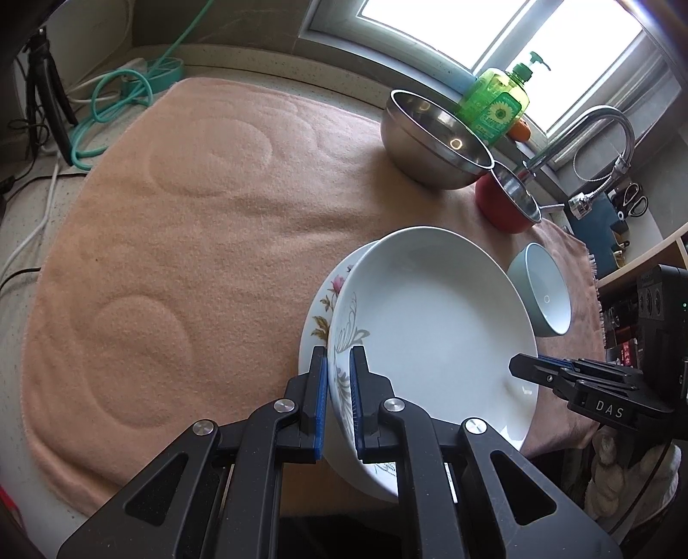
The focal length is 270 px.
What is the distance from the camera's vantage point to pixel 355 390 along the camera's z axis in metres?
0.088

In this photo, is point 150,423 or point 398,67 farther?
point 398,67

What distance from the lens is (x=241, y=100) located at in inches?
9.69

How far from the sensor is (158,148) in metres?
0.181

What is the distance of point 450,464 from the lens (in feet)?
0.208

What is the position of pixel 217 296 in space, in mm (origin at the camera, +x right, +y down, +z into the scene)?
(-81, 7, 162)

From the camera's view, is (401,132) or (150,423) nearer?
(150,423)

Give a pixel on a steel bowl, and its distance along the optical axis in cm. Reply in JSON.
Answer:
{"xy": [434, 138], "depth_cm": 20.5}

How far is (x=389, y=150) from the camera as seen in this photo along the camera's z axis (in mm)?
263

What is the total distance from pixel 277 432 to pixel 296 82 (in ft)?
1.664

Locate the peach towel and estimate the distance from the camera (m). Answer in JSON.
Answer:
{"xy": [194, 215], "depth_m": 0.176}

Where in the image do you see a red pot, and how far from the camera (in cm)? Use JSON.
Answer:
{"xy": [508, 202], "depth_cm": 26.5}

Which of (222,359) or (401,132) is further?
(401,132)

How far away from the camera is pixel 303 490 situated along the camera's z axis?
13.2cm

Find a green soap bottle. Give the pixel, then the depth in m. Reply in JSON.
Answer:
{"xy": [495, 103], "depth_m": 0.297}

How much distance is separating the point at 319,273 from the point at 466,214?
0.717 feet

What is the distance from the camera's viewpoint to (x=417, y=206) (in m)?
0.264

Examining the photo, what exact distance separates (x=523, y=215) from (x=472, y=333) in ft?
0.638

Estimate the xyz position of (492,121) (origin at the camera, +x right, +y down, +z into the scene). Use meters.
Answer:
(0.259, -0.279, 0.326)

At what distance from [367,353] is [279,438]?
8.8cm

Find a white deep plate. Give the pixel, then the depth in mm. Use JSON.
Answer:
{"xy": [430, 327], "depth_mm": 172}

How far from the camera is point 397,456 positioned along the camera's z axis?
0.065 metres

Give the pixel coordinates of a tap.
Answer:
(571, 132)
